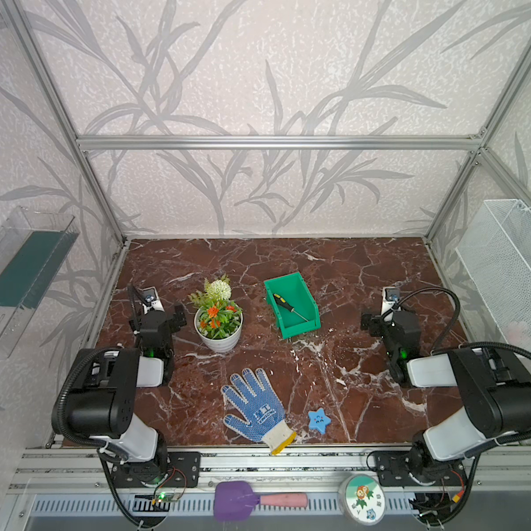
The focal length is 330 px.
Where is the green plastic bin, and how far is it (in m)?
(291, 302), 1.053 m
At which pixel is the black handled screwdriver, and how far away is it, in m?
(281, 301), 1.030 m
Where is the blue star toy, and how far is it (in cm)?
(319, 420), 81.1 cm
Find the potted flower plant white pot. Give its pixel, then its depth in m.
(217, 320), 0.824 m
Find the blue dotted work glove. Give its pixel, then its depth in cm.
(265, 422), 81.8 cm
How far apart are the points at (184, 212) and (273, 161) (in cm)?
37.6
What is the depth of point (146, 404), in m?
0.857
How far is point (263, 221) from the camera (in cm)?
123.0
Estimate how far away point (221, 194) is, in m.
1.131
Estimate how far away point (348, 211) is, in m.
1.206
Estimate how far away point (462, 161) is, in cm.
103.8
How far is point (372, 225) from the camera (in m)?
1.255
